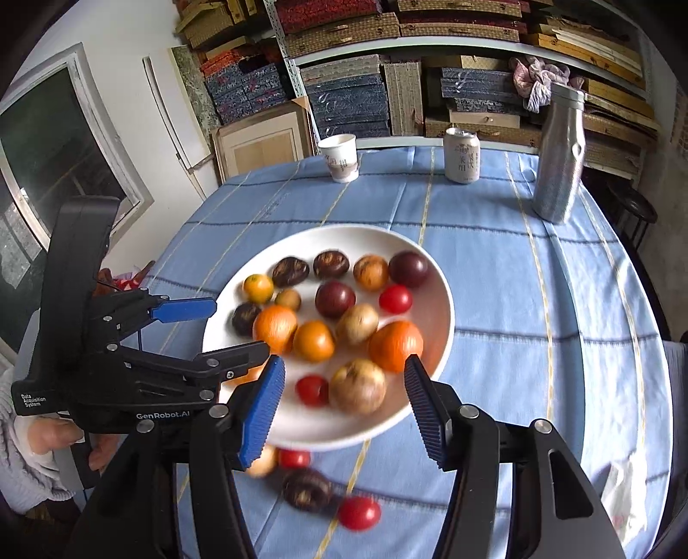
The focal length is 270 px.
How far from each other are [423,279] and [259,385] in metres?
0.193

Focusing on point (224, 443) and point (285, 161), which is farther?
point (285, 161)

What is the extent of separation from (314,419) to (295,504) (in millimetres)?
77

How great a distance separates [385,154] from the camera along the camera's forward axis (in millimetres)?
514

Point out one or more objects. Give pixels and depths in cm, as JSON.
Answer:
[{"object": "dark plum", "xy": [409, 269], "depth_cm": 24.5}, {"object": "cherry tomato", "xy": [359, 513], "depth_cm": 13.8}, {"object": "dark chestnut", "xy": [308, 490], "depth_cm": 15.4}]

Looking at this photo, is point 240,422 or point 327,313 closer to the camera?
point 240,422

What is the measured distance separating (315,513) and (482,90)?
55.34 inches

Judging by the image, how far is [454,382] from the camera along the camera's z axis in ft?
0.690

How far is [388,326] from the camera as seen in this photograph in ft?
0.680

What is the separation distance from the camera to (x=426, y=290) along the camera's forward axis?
0.828 ft

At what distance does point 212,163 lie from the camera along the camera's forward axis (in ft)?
4.473

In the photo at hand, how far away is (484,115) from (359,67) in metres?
0.620

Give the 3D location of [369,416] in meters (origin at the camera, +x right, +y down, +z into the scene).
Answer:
(0.018, 0.095, 0.187)

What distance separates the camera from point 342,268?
0.967 ft

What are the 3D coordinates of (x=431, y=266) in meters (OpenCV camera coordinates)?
(0.086, -0.026, 0.254)

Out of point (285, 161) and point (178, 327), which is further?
point (285, 161)

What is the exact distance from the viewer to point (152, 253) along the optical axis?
111.2 cm

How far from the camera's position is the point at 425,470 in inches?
6.62
